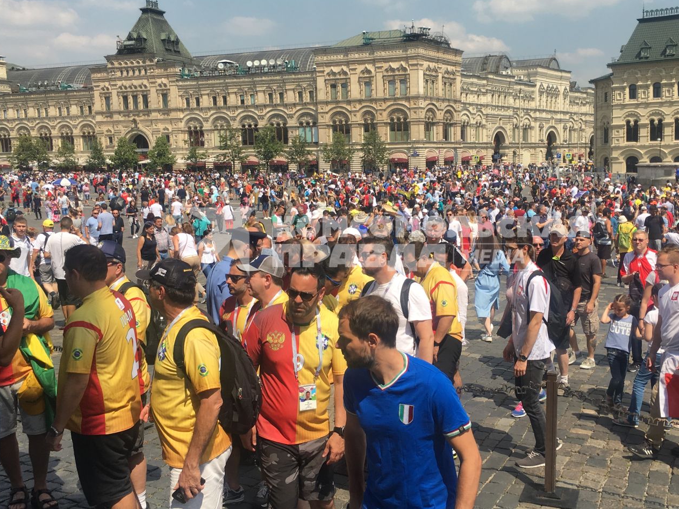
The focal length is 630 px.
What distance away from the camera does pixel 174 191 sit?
35516mm

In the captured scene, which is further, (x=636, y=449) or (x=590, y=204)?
(x=590, y=204)

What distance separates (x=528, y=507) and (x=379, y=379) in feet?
9.30

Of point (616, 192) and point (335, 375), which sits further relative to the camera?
point (616, 192)

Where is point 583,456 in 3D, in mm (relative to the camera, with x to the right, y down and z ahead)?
(2258, 1874, 5709)

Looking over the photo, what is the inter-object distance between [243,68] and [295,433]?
78501 mm

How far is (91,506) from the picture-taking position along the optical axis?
511 centimetres

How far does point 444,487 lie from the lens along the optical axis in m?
2.84

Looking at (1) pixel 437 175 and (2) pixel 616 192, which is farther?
(1) pixel 437 175

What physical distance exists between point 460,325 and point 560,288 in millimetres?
2214

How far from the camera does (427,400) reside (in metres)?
2.77

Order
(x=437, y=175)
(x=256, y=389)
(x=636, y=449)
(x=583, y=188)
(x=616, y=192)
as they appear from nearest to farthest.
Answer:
(x=256, y=389) < (x=636, y=449) < (x=616, y=192) < (x=583, y=188) < (x=437, y=175)

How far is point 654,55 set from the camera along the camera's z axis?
201 ft

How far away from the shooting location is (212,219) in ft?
75.0

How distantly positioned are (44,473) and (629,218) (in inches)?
689

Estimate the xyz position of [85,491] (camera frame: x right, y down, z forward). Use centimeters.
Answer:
(-158, 148, 408)

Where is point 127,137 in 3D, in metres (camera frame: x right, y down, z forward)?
(-26.05, -14.47, 79.02)

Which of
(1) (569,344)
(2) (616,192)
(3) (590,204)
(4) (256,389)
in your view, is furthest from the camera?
(2) (616,192)

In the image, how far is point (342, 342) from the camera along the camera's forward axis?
2878 mm

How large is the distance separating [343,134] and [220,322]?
64.1m

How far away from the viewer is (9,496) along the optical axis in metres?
5.34

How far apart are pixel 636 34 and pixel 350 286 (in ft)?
227

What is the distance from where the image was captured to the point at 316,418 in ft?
12.5
